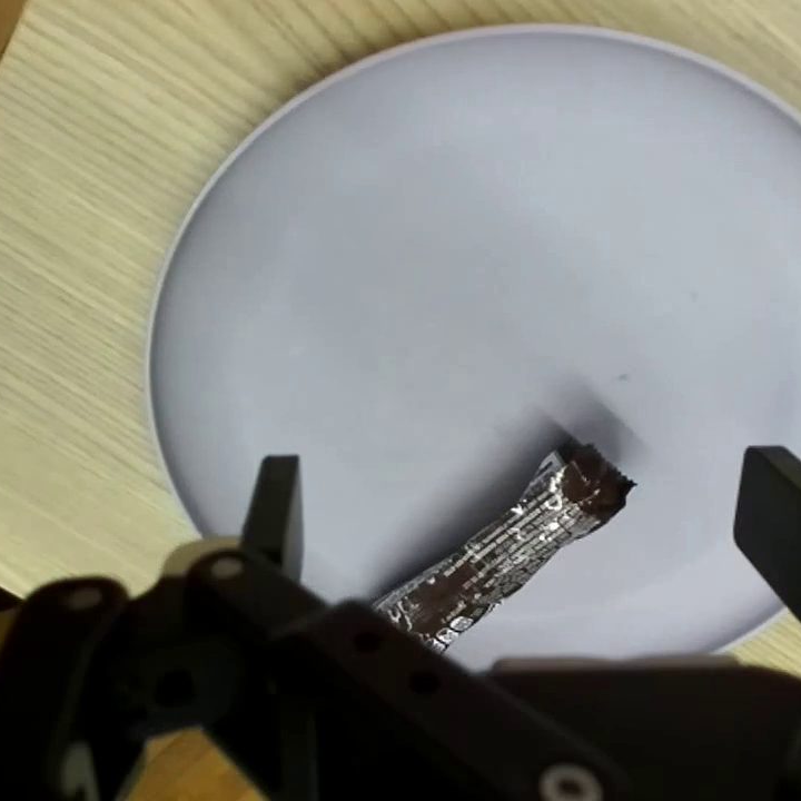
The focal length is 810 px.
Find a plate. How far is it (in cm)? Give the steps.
Position in the image: (426, 277)
Edge pixels: (446, 549), (677, 50)
Size in pixels = √((677 − 446)² + (549 − 50)²) = 550 px
True size ≈ 19.7 cm
Depth = focal length × true size / size in pixels = 810 × 19.7 / 550 = 29.0 cm
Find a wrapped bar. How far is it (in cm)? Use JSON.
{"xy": [495, 562], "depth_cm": 30.0}
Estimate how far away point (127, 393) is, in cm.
32.1
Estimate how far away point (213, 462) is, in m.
0.325
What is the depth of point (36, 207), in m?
0.290
